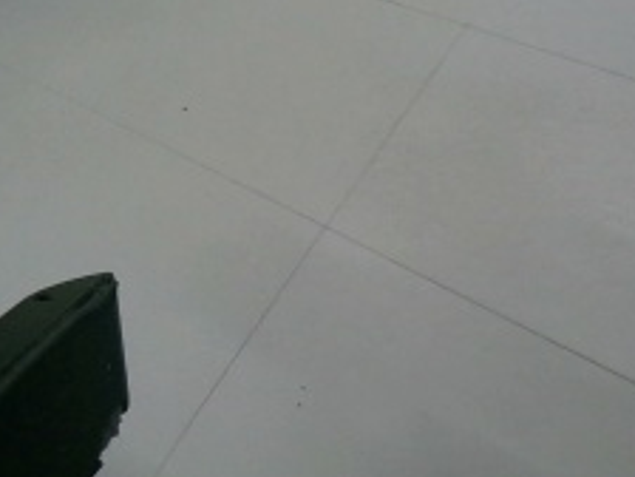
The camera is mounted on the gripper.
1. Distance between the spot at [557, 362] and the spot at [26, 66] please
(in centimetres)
Best guess: 23.8 centimetres.
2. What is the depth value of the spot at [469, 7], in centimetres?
I'd say 22.8 centimetres.
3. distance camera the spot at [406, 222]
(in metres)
The depth is 0.194 metres.
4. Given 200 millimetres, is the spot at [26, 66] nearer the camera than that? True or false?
false
